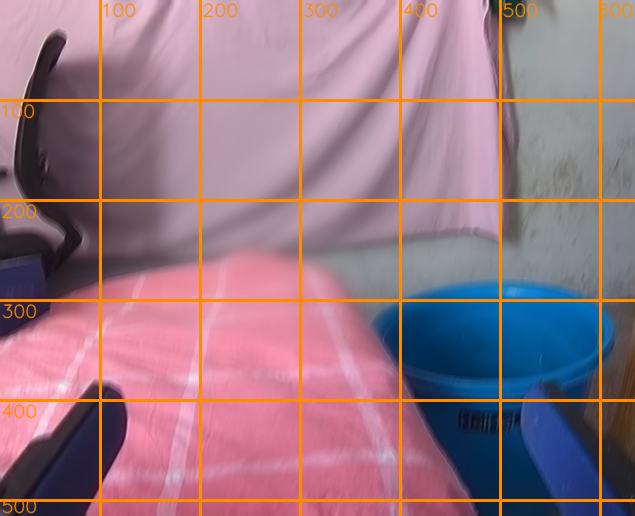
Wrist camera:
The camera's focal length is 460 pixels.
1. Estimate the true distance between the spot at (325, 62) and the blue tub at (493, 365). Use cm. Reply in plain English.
The blue tub at (493, 365) lies at a distance from the spot at (325, 62) of about 96.9 cm.
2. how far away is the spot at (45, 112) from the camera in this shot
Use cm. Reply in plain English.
The image puts the spot at (45, 112) at a depth of 117.0 cm.
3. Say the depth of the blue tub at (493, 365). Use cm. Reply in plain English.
The blue tub at (493, 365) lies at roughly 59.4 cm from the camera.
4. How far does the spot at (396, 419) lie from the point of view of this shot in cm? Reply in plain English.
Measured from the camera, the spot at (396, 419) is 24.9 cm away.
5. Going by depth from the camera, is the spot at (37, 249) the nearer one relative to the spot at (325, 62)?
Yes.
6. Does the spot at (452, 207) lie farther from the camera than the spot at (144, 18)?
Yes.
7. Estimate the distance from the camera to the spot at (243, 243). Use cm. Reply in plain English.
The spot at (243, 243) lies at roughly 133.1 cm from the camera.
